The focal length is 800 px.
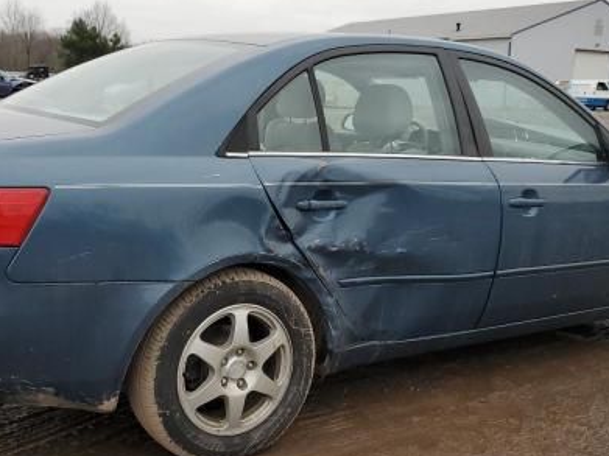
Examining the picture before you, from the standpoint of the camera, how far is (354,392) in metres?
3.63

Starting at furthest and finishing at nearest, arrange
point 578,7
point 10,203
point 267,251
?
point 578,7 > point 267,251 > point 10,203

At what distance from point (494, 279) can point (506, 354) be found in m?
0.91

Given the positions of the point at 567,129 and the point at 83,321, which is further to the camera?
the point at 567,129

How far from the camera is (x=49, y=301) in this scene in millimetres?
2431

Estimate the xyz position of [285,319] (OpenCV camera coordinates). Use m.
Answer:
(-0.07, 0.33, 2.91)

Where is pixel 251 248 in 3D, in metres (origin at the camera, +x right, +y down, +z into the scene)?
(-0.18, 0.07, 2.76)

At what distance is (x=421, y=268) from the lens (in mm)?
3253

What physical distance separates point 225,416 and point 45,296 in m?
0.83

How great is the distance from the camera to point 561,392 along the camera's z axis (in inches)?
148

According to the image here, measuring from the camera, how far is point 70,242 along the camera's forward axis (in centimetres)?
244

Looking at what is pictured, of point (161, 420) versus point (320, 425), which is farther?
point (320, 425)

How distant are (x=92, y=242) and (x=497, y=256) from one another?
1.80m

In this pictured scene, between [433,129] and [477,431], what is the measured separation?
1.27 metres

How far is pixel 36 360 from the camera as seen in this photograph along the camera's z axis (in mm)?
2462

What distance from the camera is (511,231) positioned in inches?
139

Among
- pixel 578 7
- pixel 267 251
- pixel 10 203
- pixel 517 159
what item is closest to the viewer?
pixel 10 203

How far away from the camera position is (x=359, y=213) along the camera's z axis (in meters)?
3.05

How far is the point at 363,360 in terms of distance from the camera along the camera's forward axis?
3.23 meters

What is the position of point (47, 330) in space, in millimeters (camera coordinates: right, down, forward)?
(-795, 318, 2447)

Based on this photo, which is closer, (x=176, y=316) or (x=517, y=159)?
(x=176, y=316)

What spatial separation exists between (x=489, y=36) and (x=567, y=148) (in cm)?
6127

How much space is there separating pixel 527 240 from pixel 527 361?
87 centimetres
